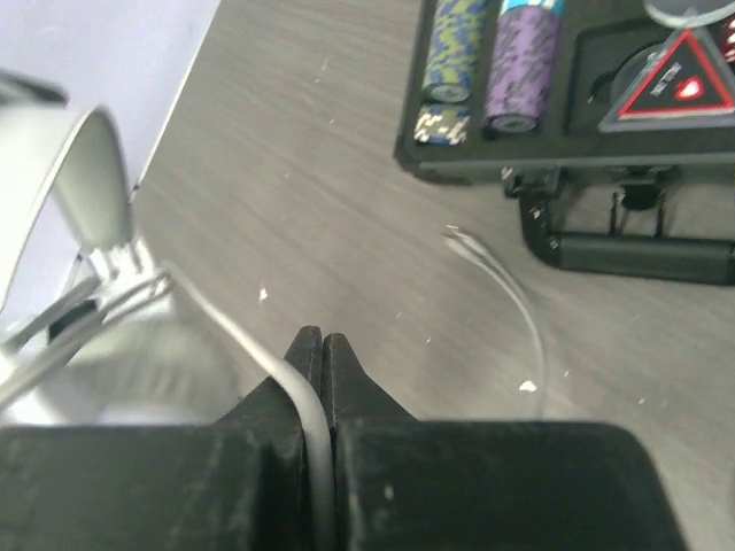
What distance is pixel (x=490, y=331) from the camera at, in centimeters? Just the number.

37.1

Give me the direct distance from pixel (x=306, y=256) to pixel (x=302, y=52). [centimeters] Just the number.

22.7

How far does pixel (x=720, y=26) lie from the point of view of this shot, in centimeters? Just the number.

27.2

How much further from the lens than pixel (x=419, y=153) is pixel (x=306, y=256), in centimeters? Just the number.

11.9

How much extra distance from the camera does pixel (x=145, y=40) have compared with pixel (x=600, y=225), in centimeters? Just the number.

34.5

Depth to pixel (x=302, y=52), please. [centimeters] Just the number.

53.2

